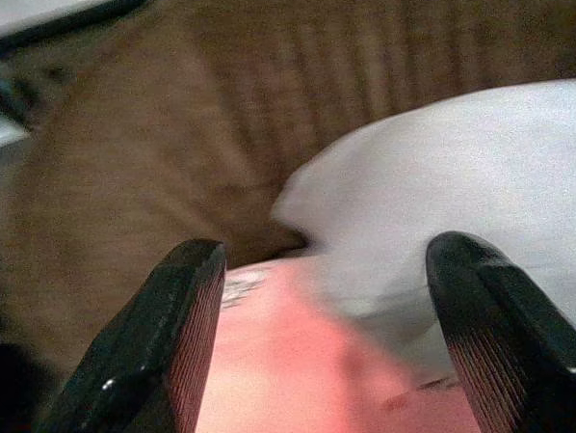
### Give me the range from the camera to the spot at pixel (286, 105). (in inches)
18.8 inches

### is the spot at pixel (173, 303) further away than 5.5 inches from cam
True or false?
False

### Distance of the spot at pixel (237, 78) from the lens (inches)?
18.1 inches

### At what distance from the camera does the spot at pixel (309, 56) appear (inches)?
18.0 inches

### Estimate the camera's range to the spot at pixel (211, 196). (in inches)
18.5 inches

